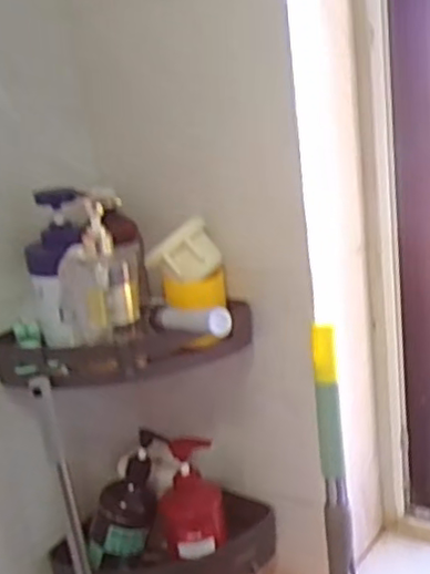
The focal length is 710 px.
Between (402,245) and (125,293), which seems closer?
(125,293)

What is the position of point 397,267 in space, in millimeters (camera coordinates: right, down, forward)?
(234, -23, 905)

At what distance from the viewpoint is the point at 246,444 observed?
91.4 cm

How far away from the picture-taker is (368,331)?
91.5 centimetres

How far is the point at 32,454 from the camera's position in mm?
895

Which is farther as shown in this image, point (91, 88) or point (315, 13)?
point (91, 88)

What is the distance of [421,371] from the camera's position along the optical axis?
951 millimetres

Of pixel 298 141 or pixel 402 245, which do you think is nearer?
pixel 298 141

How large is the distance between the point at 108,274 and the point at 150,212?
0.494 feet

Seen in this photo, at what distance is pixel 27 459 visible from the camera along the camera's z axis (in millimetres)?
892

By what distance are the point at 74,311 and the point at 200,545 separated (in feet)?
1.04

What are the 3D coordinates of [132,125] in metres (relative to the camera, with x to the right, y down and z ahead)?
(-0.096, -0.189, 0.880)

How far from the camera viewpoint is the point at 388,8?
829 mm

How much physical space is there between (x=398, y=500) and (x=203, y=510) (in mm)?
309

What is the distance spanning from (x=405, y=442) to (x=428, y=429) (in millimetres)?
38

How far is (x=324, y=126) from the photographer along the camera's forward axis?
0.80m

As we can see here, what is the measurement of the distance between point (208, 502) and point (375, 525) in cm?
27.6

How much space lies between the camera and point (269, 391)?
2.943ft

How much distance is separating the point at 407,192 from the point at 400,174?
0.02 meters

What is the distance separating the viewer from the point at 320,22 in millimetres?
787

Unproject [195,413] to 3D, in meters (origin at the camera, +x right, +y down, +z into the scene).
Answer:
(-0.027, 0.182, 1.005)
